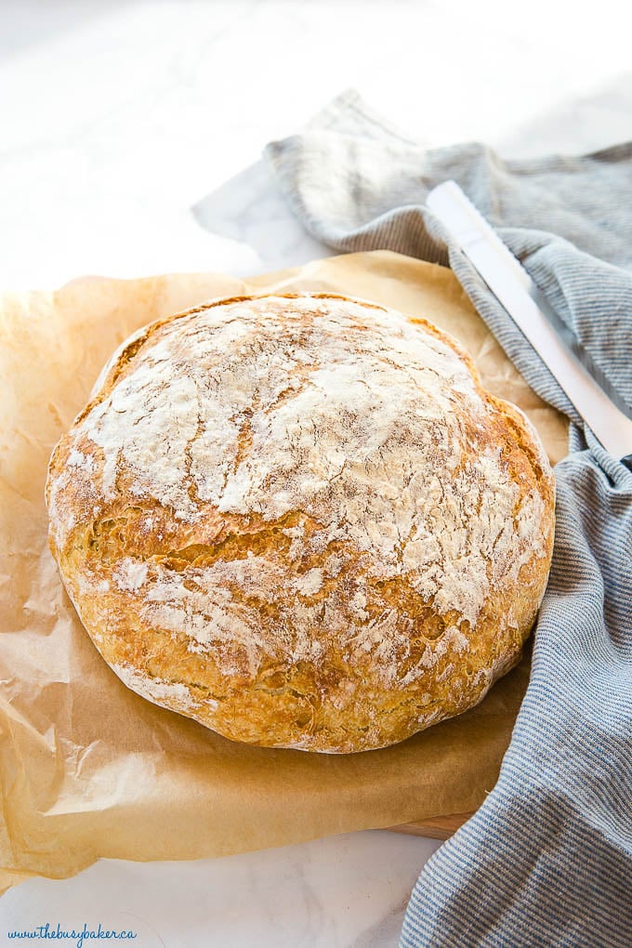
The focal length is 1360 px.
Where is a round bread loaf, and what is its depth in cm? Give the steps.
Position in the image: (300, 520)
Edges: (54, 453), (543, 588)
Span in pixels = √((543 − 54)² + (588 − 453)²) = 507 px
True span ≈ 23.5 cm
Depth = focal length × true span ÷ span in pixels = 1360 × 23.5 ÷ 507 = 63.0 cm
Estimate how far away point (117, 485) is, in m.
0.642
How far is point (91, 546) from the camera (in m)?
0.641
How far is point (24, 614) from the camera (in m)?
0.667
